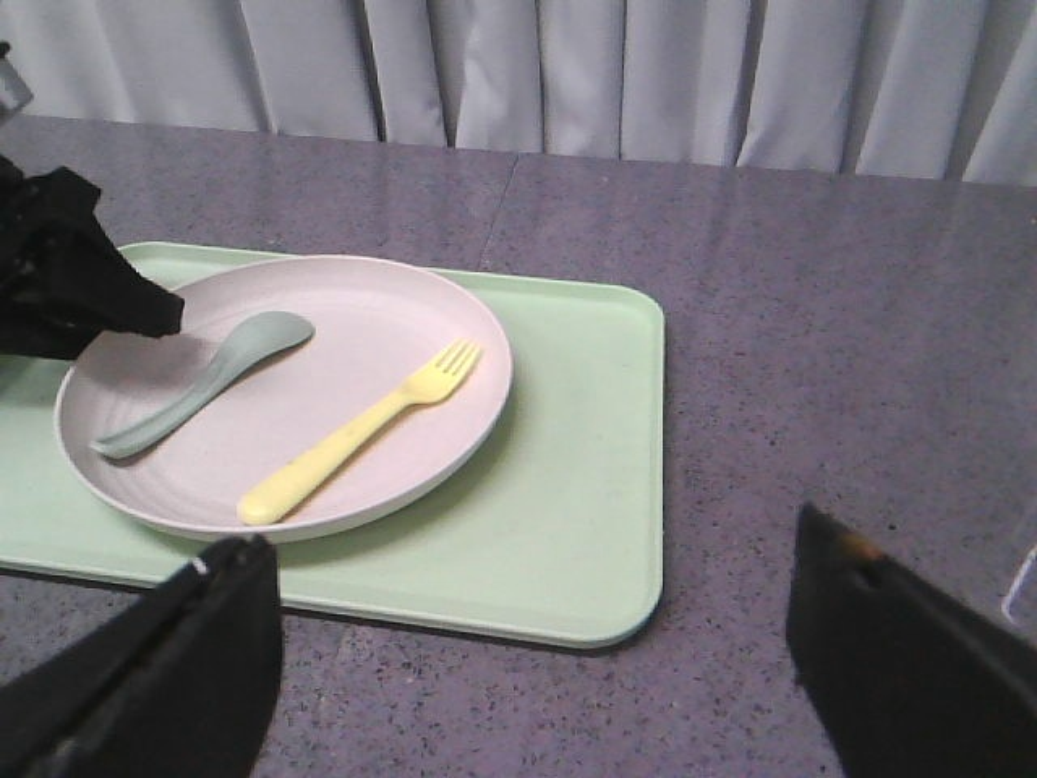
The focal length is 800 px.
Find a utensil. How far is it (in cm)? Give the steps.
Position in the image: (264, 333)
Edge pixels: (97, 451), (295, 316)
Apparent size = √((295 - 97)² + (451 - 316)²) = 240 px
True size ≈ 13.1 cm
Distance from the camera = focal length · true size / apparent size = 800 · 13.1 / 240 = 43.7 cm
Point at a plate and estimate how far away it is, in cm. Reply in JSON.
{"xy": [383, 315], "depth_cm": 49.0}
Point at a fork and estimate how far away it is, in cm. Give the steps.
Position in the image: (433, 381)
Edge pixels: (242, 521), (479, 349)
Apparent size = √((479 - 242)² + (521 - 349)²) = 293 px
True size ≈ 16.0 cm
Distance from the camera = focal length · true size / apparent size = 800 · 16.0 / 293 = 43.7 cm
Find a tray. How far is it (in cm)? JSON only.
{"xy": [535, 547], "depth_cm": 35.8}
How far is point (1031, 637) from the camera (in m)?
0.327
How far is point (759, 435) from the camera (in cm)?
42.4
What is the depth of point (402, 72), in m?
0.698
